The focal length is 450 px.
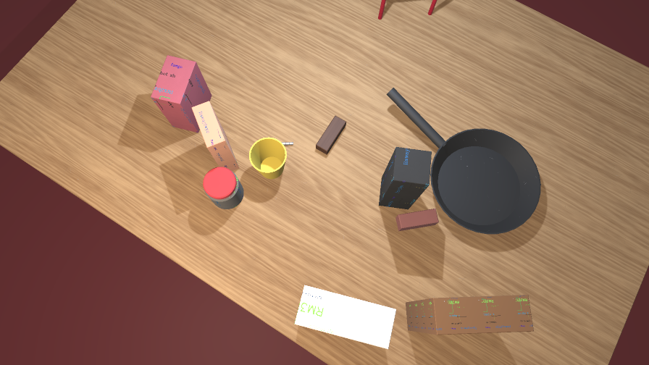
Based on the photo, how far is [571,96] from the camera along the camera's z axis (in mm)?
1085

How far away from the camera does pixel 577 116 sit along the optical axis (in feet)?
3.509

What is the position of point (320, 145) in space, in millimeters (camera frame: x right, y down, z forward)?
(-9, -84, 1011)

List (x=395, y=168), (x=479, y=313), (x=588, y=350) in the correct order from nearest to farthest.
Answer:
1. (x=479, y=313)
2. (x=395, y=168)
3. (x=588, y=350)

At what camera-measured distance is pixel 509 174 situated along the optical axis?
1.021 metres

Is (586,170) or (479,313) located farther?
(586,170)

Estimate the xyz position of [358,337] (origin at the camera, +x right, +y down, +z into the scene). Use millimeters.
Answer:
(54, 249, 722)

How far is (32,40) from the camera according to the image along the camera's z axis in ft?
6.260

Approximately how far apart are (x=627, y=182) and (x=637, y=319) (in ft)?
2.928

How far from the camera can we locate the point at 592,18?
1990 mm

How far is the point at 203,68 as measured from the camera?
108.9cm

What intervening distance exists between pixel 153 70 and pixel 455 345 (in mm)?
926

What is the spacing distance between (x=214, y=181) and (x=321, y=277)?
0.300 m

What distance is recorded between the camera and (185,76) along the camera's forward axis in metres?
0.915

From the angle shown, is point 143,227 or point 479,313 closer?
point 479,313

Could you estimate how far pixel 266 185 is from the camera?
3.306 feet

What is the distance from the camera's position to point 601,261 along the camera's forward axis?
38.27 inches

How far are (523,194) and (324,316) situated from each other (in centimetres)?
55.3

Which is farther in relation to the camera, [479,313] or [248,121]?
[248,121]

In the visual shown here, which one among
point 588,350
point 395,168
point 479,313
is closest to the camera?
point 479,313

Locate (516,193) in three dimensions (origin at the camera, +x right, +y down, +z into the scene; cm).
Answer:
(43.0, 2.5, 100.8)

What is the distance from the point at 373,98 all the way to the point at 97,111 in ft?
2.132

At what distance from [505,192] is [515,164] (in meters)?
0.070
